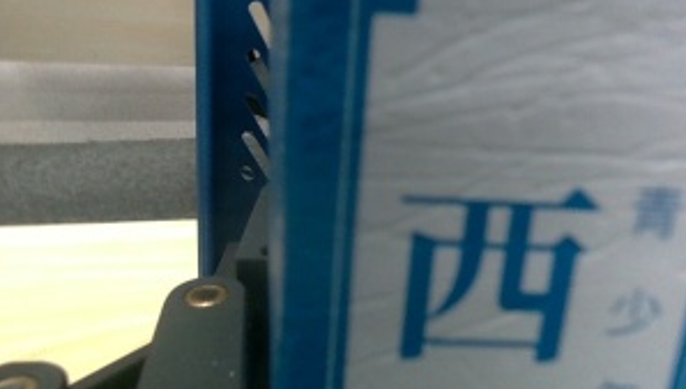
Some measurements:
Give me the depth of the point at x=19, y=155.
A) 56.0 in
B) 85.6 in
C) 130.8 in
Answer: A
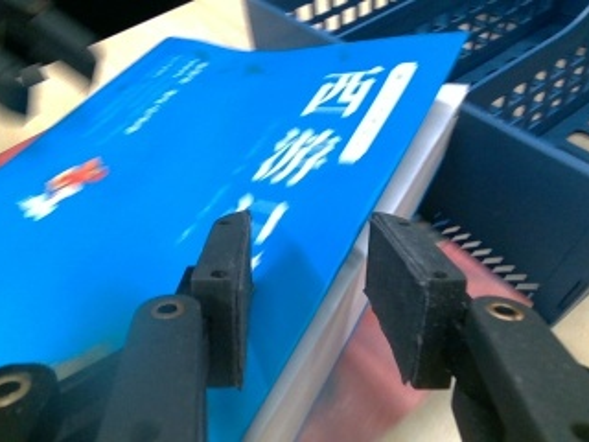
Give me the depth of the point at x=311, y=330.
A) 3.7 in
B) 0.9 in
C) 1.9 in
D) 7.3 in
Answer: A
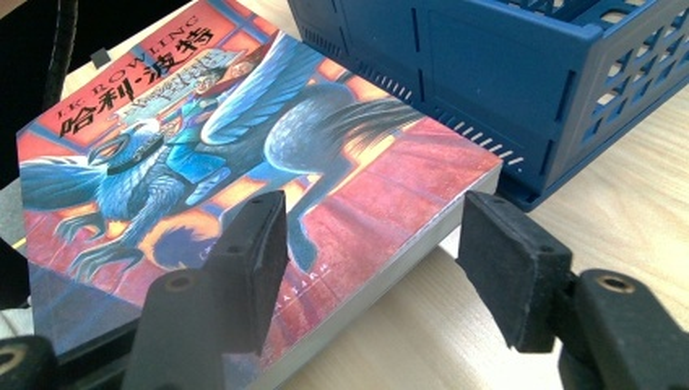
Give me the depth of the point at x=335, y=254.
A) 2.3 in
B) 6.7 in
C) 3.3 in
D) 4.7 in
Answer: D
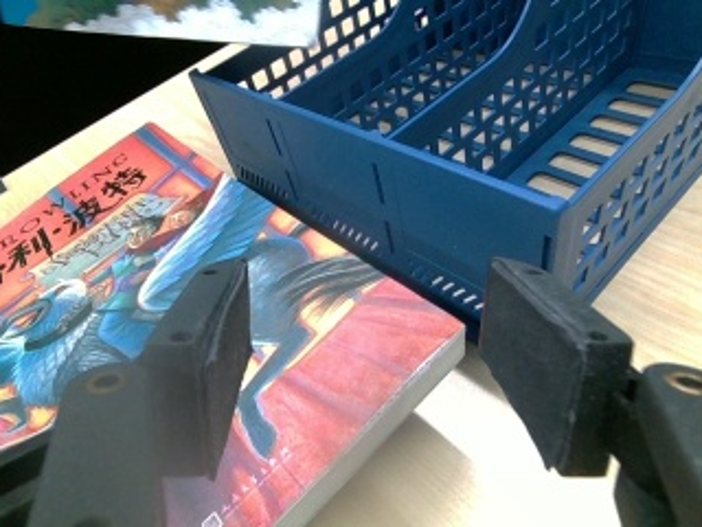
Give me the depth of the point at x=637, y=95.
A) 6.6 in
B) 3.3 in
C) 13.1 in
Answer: C
